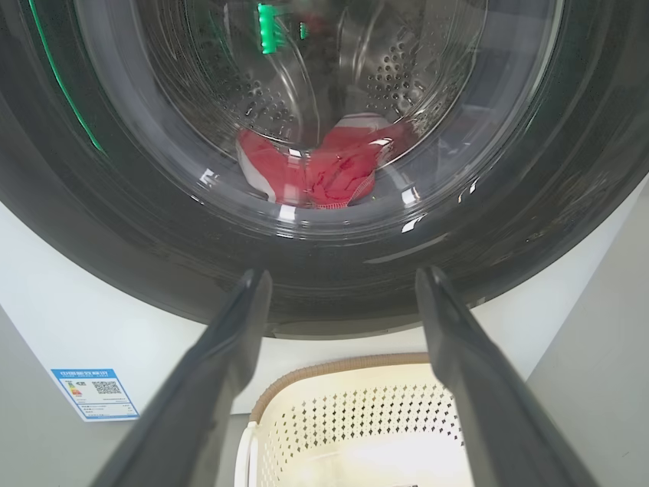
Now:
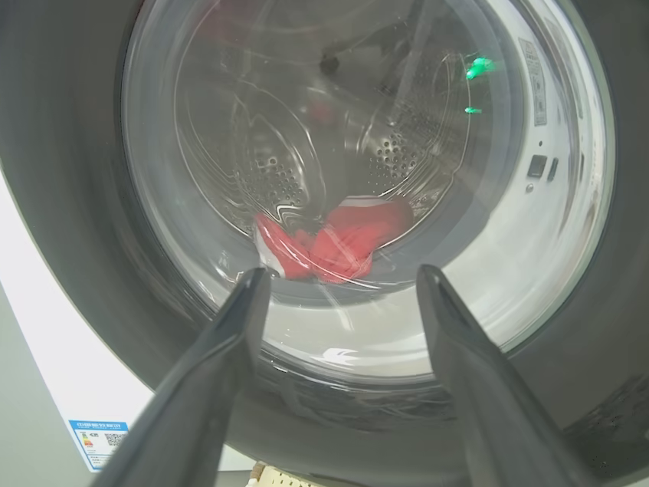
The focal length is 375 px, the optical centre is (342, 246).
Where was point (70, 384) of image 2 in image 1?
[44, 335]
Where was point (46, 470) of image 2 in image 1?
[45, 422]
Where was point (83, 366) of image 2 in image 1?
[54, 315]
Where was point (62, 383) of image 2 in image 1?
[36, 333]
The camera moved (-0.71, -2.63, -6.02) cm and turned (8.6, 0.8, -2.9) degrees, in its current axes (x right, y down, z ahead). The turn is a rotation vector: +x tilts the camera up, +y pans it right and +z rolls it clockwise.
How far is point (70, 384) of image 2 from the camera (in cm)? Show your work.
Same point in image 1: (44, 335)
Lens distortion: too large to triangulate
Estimated depth ~ 41.0 cm
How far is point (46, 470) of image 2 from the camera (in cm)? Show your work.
Same point in image 1: (45, 422)
Lens distortion: too large to triangulate
Estimated depth ~ 51.8 cm
